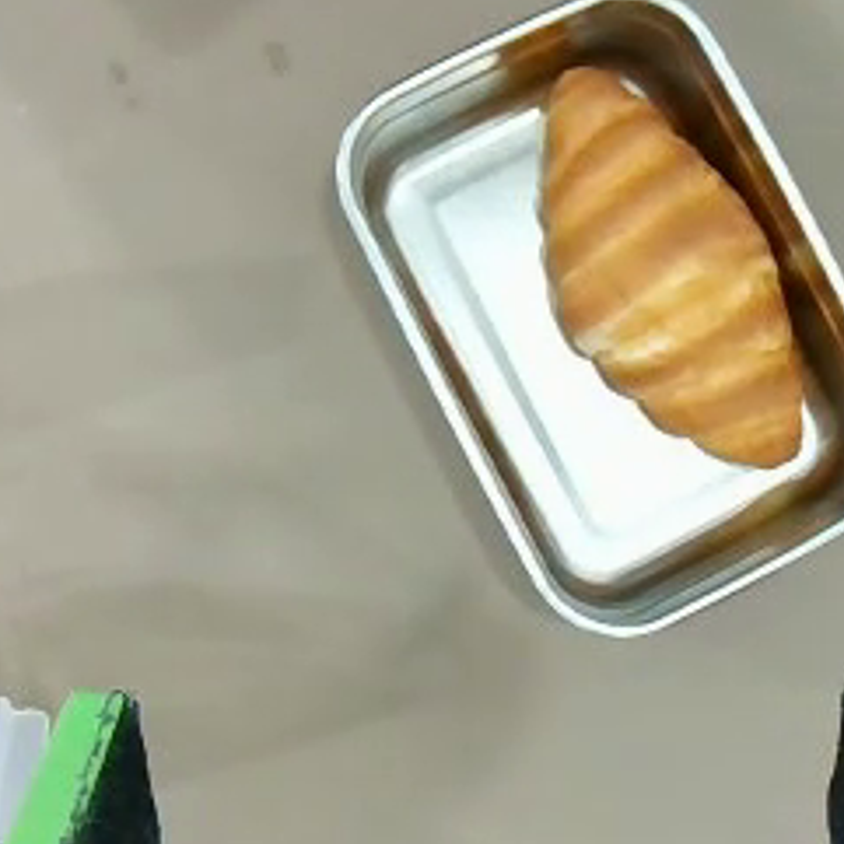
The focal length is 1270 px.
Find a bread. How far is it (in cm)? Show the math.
Location: (656, 253)
Edges: (547, 157), (801, 422)
Size in the image = √((801 - 547)² + (422 - 157)²) = 367 px
Actual size ≈ 12.0 cm
Depth = focal length × actual size / size in the image = 1270 × 12.0 / 367 = 41.5 cm
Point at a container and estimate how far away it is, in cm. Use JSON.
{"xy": [635, 527], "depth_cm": 42.7}
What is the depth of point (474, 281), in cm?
43.3
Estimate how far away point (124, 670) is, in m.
0.425
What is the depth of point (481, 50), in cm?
38.7
